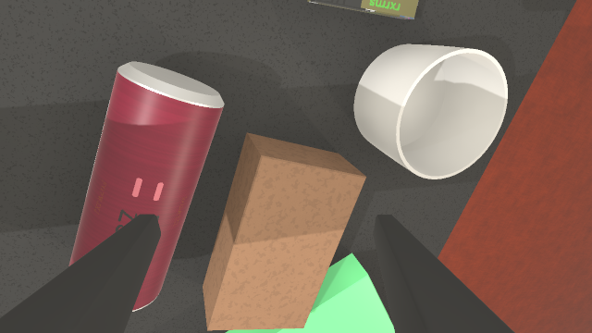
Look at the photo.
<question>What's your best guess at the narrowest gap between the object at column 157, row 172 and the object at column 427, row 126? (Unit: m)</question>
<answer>0.09 m.</answer>
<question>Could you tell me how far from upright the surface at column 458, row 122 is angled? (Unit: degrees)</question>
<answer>1 degree.</answer>
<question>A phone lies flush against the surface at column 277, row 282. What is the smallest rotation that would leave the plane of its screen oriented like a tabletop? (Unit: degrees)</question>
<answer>0 degrees.</answer>
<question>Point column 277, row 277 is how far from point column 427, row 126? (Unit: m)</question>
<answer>0.16 m.</answer>
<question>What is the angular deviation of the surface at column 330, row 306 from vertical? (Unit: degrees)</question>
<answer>89 degrees.</answer>
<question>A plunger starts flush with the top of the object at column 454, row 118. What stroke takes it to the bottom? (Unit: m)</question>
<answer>0.05 m.</answer>
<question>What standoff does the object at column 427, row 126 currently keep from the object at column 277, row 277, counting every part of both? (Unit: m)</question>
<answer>0.02 m.</answer>
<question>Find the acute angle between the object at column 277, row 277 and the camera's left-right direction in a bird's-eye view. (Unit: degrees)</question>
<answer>71 degrees.</answer>
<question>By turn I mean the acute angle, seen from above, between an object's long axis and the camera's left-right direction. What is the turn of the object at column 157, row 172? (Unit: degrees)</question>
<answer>67 degrees.</answer>
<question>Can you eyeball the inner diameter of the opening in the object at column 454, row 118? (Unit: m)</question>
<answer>0.08 m.</answer>
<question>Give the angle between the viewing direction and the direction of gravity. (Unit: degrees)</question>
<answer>30 degrees.</answer>
